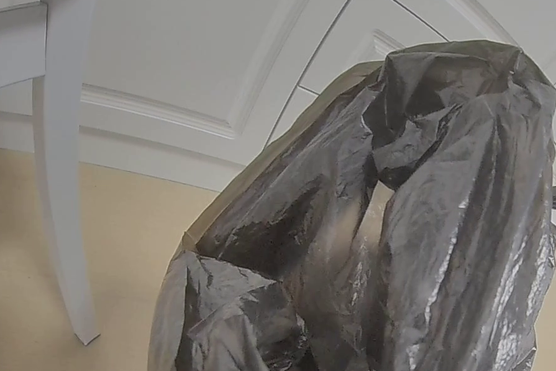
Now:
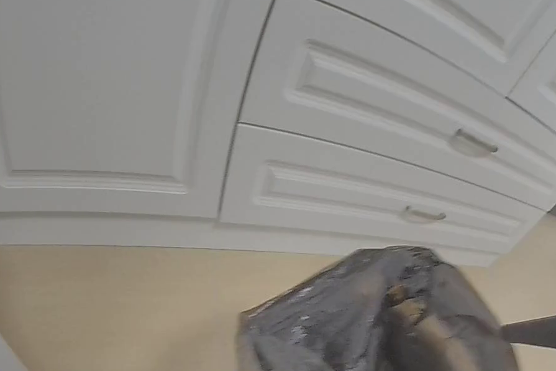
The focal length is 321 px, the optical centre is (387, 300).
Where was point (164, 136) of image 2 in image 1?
[230, 82]
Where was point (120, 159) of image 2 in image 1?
[182, 94]
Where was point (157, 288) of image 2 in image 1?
[186, 221]
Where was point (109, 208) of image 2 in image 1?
[158, 137]
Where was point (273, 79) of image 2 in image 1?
[337, 56]
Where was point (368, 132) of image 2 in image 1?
hidden
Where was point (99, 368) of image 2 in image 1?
[123, 280]
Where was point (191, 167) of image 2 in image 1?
[244, 115]
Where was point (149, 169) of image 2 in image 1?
[206, 109]
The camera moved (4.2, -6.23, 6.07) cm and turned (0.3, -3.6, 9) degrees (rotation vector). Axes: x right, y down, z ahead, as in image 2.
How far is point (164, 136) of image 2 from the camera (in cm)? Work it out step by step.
Same point in image 1: (230, 82)
Lens distortion: too large to triangulate
Depth by eye ≈ 34.9 cm
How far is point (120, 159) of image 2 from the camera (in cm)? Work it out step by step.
Same point in image 1: (182, 94)
Lens distortion: too large to triangulate
Depth by eye ≈ 34.2 cm
